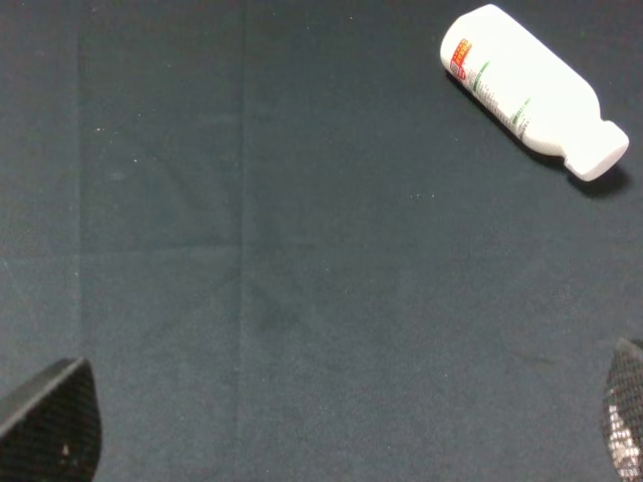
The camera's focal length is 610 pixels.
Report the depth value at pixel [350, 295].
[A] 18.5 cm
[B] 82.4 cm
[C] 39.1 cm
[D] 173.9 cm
C
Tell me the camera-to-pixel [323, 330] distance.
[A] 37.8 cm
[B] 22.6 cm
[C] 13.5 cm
A
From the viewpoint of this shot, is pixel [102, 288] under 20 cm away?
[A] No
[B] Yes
A
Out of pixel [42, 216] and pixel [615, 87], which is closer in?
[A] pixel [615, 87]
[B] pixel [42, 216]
B
